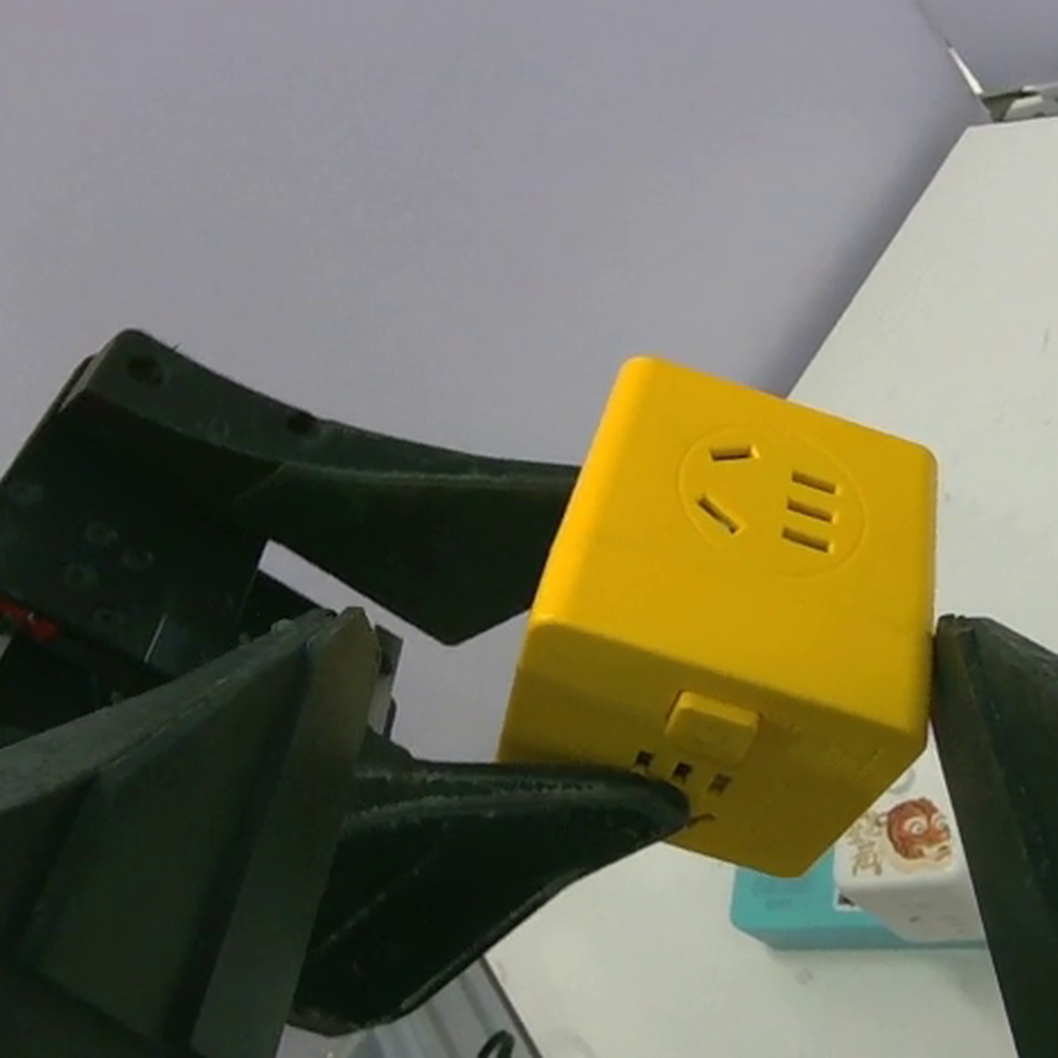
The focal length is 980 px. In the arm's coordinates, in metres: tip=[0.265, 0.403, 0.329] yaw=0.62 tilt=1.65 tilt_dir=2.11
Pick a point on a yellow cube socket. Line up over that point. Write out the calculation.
Yellow cube socket: pixel (723, 675)
Where the gripper would land: right of the image
Error right in the image ≈ 0.012 m (as if seen from straight overhead; perspective puts the point's pixel left of the landing spot)
Error up in the image ≈ -0.012 m
Image right, in the arm's axes = (cos(yaw), sin(yaw)) = (cos(0.62), sin(0.62)) = (0.814, 0.581)
Image up, in the arm's axes = (-sin(yaw), cos(yaw)) = (-0.581, 0.814)
Move = error right × image right + error up × image up = 0.012 × (0.814, 0.581) + (-0.012) × (-0.581, 0.814) = (0.017, -0.003) m
Target = tip + move = (0.265, 0.403) + (0.017, -0.003) = (0.282, 0.400) m
Distance to move = √(0.017² + (-0.003)²) = 0.017 m
Lined up before the move (within 0.02 m)? 0.017 < 0.02, so yes
